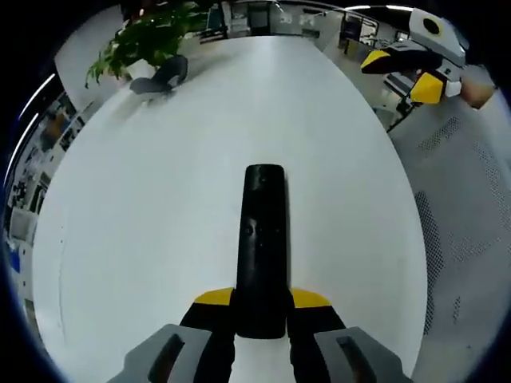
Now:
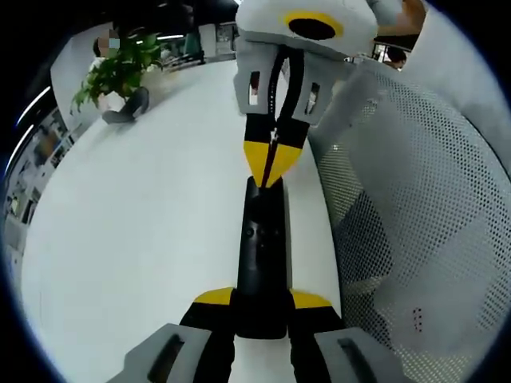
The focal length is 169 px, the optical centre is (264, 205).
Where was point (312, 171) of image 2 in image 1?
[404, 176]
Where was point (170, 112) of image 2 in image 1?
[222, 83]
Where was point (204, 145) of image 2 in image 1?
[297, 129]
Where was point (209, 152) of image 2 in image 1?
[307, 138]
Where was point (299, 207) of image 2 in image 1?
[403, 212]
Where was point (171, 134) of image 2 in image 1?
[240, 108]
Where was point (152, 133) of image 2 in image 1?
[207, 105]
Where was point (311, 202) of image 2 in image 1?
[409, 207]
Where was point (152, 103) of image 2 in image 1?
[190, 73]
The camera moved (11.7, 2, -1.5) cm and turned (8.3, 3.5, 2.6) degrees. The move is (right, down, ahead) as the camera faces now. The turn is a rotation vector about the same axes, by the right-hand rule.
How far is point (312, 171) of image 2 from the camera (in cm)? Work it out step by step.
Match in image 1: (404, 176)
Lens distortion: too large to triangulate
Estimated depth ≈ 19.8 cm
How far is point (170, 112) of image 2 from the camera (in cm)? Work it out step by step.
Match in image 1: (222, 83)
Lens distortion: too large to triangulate
Estimated depth ≈ 32.8 cm
